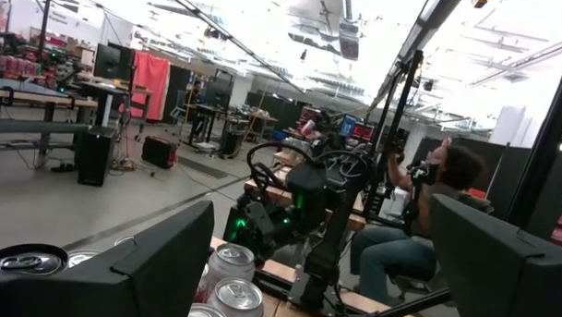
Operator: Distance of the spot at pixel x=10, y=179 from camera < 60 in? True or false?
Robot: false
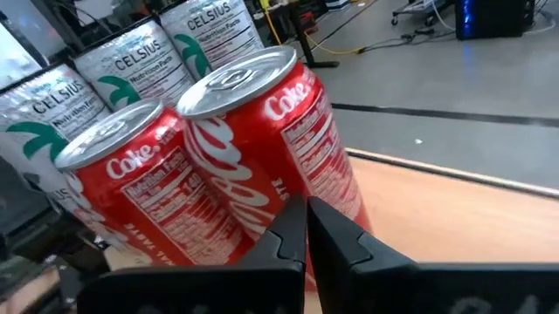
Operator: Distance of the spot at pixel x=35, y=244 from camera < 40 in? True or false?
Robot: true
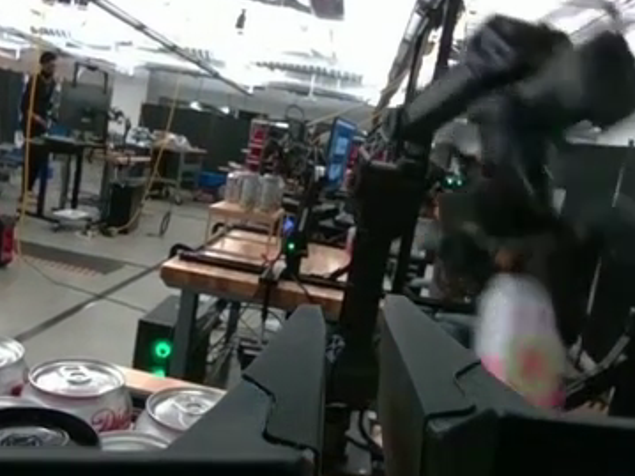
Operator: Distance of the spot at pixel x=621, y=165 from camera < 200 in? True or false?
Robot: true
